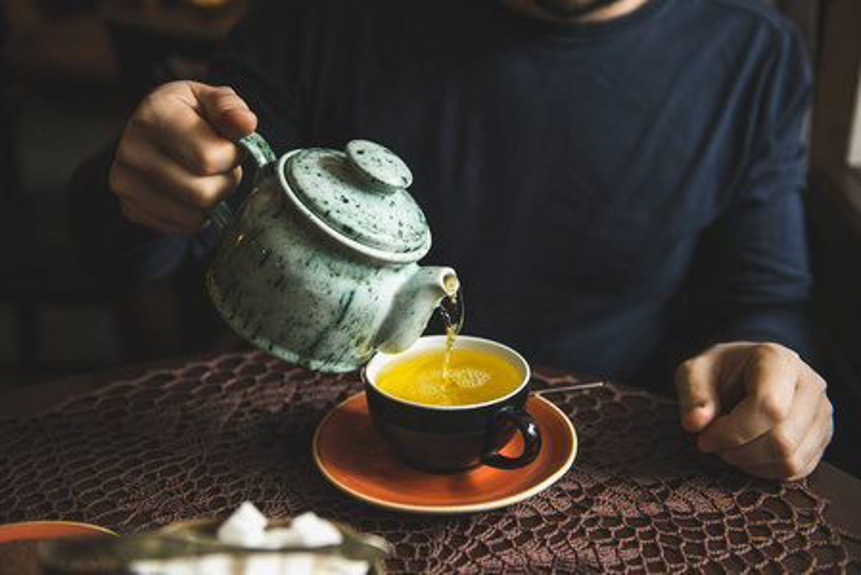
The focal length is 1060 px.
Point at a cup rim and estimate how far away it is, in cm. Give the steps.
Position in the image: (438, 344)
Edges: (361, 372), (528, 367)
Apparent size = √((528 − 361)² + (372 − 367)²) = 167 px
Physical size ≈ 10.3 cm
Distance = focal length × physical size / apparent size = 1060 × 10.3 / 167 = 65.4 cm
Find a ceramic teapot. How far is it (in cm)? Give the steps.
Position in the image: (326, 257)
Edges: (240, 142), (415, 340)
Apparent size = √((415 − 240)² + (340 − 142)²) = 264 px
Physical size ≈ 14.5 cm
Distance = focal length × physical size / apparent size = 1060 × 14.5 / 264 = 58.2 cm
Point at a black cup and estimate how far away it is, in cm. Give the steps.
Position in the image: (453, 422)
Edges: (369, 403), (539, 432)
Apparent size = √((539 − 369)² + (432 − 403)²) = 172 px
Physical size ≈ 10.1 cm
Distance = focal length × physical size / apparent size = 1060 × 10.1 / 172 = 62.2 cm
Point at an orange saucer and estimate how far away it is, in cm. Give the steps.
Position in the image: (432, 491)
Edges: (315, 460), (568, 468)
Apparent size = √((568 − 315)² + (468 − 460)²) = 253 px
Physical size ≈ 15.1 cm
Distance = focal length × physical size / apparent size = 1060 × 15.1 / 253 = 63.3 cm
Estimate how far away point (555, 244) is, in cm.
95.6
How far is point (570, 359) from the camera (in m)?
0.981
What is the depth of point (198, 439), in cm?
68.7
